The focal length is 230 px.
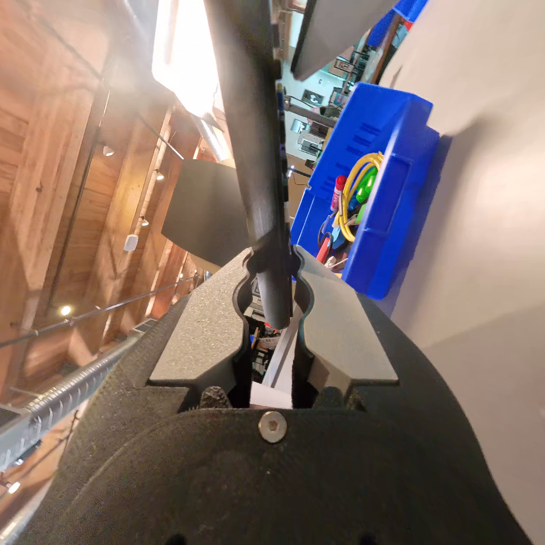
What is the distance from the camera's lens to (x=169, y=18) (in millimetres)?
446

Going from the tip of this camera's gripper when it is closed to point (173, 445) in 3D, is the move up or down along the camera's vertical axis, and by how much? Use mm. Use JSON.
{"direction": "down", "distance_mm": 53}

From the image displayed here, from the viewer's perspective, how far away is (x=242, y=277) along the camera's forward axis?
0.342ft

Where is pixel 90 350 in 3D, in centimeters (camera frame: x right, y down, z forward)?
(-283.5, 121.7, 357.1)

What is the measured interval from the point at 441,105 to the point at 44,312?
4107 millimetres

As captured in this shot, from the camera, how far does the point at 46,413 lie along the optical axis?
7.693 ft

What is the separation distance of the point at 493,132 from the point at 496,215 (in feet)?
0.255

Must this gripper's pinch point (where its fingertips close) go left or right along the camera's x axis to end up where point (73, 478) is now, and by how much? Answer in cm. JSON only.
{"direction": "left", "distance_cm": 4.1}

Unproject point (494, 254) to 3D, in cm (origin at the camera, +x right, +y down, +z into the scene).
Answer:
(13.1, -1.1, 13.5)

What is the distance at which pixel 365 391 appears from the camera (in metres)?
0.061

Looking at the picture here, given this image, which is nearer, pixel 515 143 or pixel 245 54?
pixel 245 54

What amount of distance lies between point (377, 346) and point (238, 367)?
0.044 metres

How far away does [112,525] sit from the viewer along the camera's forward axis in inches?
1.50

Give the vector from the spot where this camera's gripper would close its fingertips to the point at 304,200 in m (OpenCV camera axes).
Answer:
(0.070, -0.141, 0.351)

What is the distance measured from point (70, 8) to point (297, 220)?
318.3 cm

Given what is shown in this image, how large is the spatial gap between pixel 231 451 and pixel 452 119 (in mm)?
326

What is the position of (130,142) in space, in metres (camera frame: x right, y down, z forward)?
(-2.026, -1.848, 3.261)

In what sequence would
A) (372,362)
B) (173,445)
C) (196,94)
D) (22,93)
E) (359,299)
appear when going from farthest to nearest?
(22,93) > (196,94) > (359,299) > (372,362) > (173,445)

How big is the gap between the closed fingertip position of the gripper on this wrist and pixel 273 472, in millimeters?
121

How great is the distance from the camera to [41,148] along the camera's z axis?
6.834ft

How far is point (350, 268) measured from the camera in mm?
213

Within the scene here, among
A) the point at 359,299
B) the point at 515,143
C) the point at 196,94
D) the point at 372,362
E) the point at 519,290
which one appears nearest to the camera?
the point at 372,362

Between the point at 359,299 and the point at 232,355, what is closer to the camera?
the point at 232,355

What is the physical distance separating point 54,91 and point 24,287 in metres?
1.827

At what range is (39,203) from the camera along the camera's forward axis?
2.129 metres

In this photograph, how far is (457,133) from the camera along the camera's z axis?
0.702 feet
